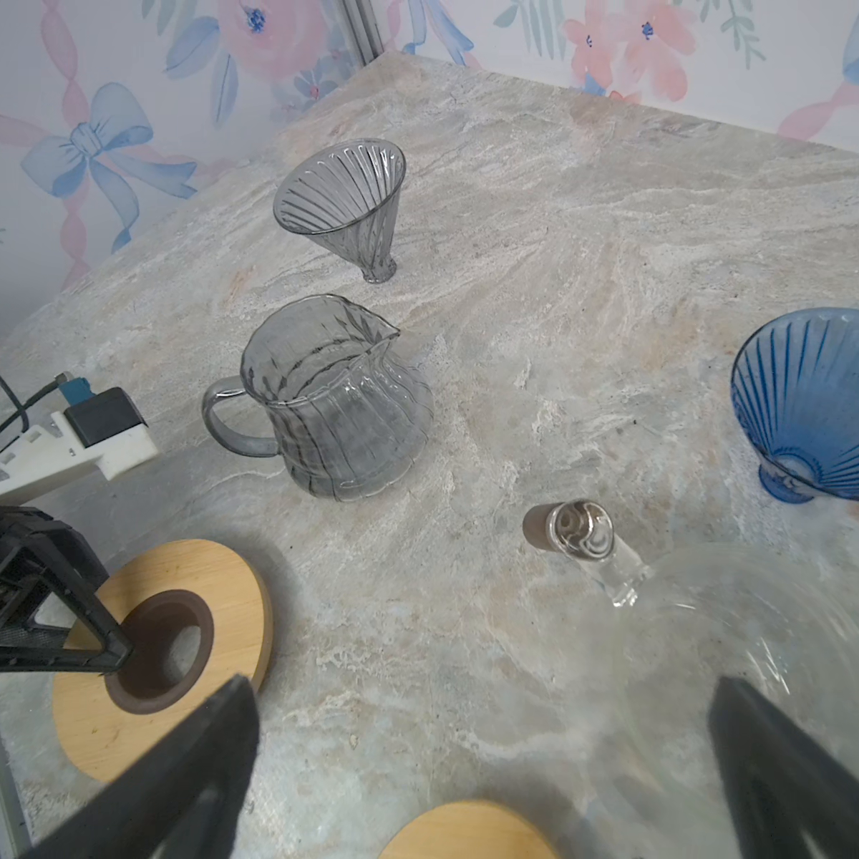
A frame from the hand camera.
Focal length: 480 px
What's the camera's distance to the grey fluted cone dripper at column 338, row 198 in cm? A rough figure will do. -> 41 centimeters
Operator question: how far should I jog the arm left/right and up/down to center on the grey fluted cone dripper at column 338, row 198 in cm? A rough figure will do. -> Left: 12 centimeters, up: 7 centimeters
